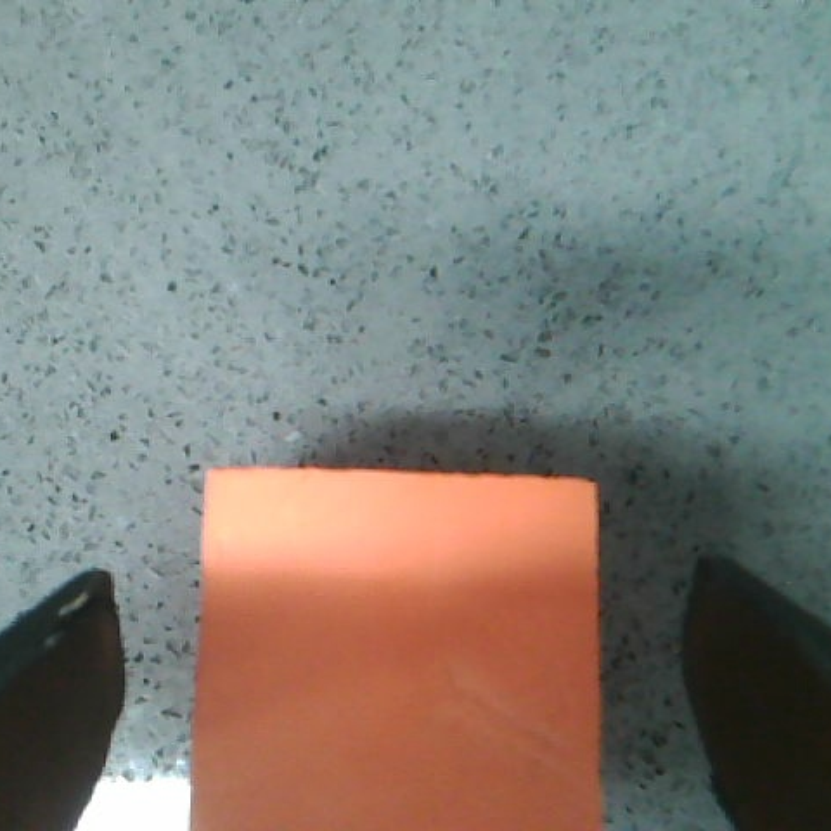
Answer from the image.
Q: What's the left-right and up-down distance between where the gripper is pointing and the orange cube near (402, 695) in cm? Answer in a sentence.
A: Move 0.3 centimeters to the left and 1.2 centimeters down.
